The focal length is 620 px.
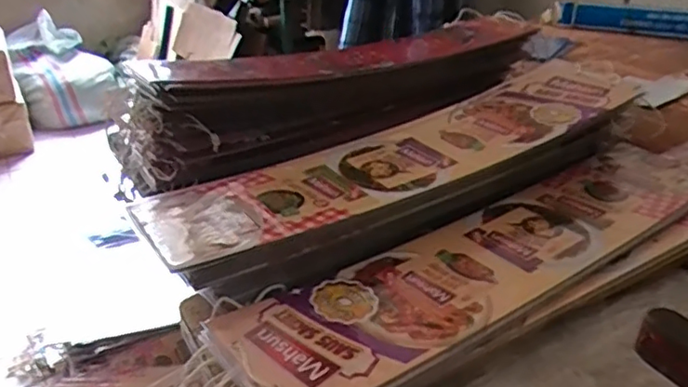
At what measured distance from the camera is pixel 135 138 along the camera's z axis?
696mm

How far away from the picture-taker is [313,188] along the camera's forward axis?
1.895 feet

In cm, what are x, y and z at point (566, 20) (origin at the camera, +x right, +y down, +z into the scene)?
(50.1, -39.0, 138.8)

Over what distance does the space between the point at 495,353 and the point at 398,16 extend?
2021mm

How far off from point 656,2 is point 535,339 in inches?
71.16

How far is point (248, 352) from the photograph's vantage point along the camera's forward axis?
437 mm

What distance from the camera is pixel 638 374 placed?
475mm

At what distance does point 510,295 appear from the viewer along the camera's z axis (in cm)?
50.8

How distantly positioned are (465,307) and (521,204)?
0.188 meters

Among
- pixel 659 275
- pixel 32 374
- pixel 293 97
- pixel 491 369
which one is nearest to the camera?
pixel 491 369

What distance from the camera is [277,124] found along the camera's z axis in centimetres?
73.4

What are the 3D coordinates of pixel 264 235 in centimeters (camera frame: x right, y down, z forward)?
(-6.5, 3.5, 50.6)

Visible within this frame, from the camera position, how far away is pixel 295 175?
59.5 cm

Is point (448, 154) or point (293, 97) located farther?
point (293, 97)

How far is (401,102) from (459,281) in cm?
36.3

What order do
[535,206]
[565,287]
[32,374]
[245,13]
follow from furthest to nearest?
1. [245,13]
2. [32,374]
3. [535,206]
4. [565,287]

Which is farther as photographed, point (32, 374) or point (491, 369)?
point (32, 374)

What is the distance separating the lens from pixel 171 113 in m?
0.656

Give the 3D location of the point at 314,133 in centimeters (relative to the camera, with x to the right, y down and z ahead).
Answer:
(-3.7, -7.6, 77.7)

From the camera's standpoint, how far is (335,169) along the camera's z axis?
619 millimetres

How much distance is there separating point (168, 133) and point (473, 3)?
6.031 feet

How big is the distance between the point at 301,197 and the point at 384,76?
0.926 ft
